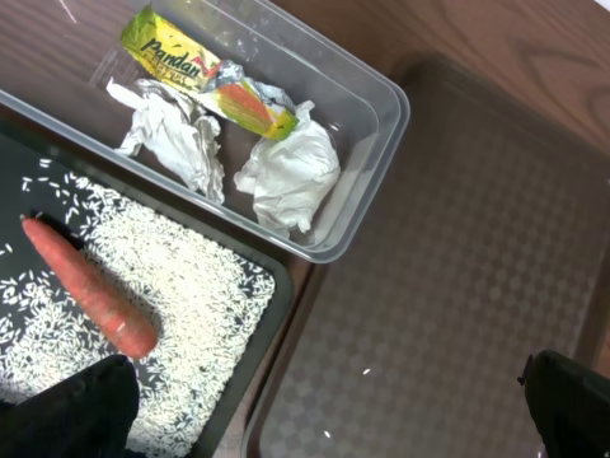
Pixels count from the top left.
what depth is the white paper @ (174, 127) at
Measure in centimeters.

Estimated at 29.4 cm.

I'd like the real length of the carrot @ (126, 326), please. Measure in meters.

0.128 m.

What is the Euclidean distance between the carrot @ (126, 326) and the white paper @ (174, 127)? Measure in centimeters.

Just about 14.6 cm.

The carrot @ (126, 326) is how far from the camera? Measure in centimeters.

Roughly 29.3 cm.

